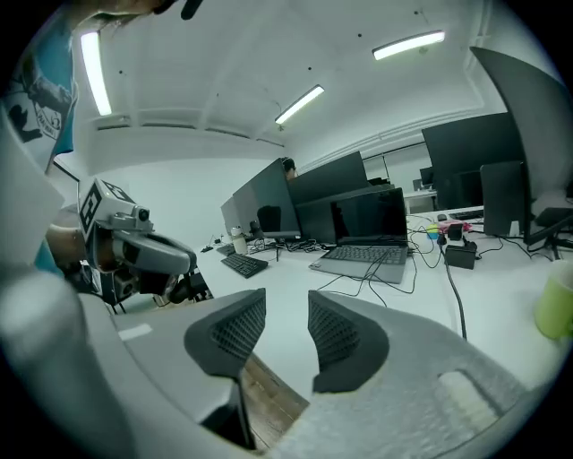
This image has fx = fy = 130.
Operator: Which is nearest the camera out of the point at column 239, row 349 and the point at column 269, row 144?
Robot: point at column 239, row 349
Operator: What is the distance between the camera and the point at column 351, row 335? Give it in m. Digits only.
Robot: 0.062
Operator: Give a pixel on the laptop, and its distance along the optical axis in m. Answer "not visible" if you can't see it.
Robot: column 363, row 255, 0.452 m
